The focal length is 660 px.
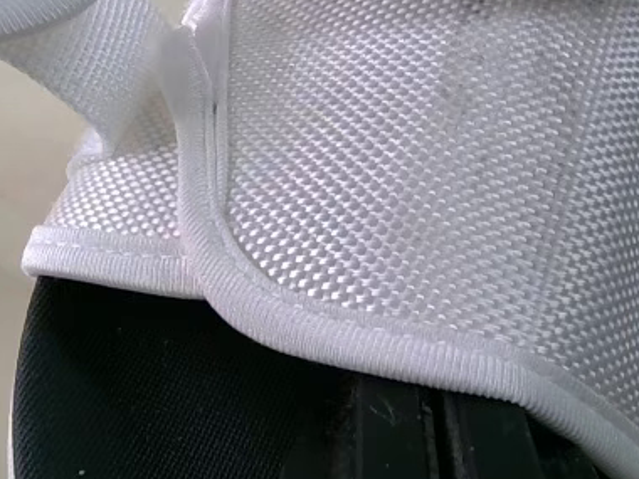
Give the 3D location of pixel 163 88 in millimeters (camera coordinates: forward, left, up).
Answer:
(87, 20, 19)

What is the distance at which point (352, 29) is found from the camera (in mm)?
85

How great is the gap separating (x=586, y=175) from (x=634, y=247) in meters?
0.012

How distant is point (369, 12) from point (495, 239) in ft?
0.108

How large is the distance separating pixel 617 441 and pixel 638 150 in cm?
4.1

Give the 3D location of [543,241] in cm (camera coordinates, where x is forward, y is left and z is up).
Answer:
(7.8, -2.7, 0.0)

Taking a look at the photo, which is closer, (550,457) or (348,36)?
(550,457)

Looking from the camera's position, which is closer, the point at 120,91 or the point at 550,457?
the point at 550,457

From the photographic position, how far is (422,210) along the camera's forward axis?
2.87 inches

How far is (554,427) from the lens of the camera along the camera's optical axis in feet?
0.216

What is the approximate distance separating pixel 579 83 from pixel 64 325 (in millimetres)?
86

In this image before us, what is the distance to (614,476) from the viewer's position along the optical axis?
72 mm

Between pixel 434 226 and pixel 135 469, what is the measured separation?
57 mm

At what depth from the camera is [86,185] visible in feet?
0.305

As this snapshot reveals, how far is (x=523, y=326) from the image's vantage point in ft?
0.233

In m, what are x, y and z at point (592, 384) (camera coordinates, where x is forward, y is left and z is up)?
(0.071, -0.030, -0.016)

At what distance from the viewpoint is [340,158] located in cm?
7.6

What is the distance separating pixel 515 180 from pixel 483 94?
0.011 meters

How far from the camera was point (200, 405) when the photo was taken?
101 millimetres

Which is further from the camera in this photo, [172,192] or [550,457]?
[172,192]

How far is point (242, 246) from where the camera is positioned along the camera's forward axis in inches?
3.00
